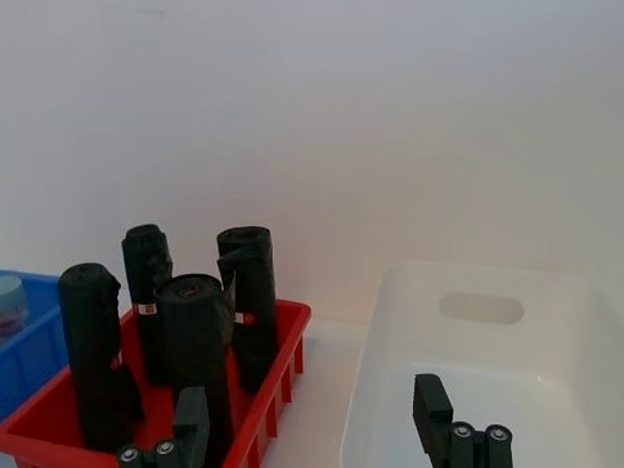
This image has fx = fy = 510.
estimated depth of the spot at pixel x=350, y=450	30.9cm
the white tub at x=571, y=457 depth value	40.7cm
more distant of the spot at pixel x=495, y=4 / the spot at pixel x=513, y=251	The spot at pixel x=513, y=251
sensor-to-spot at pixel x=164, y=109 distance	57.8cm
greater camera distance (the spot at pixel x=71, y=108, the spot at pixel x=546, y=347)	The spot at pixel x=71, y=108
lens-to-spot at pixel x=336, y=184 distance	55.9cm
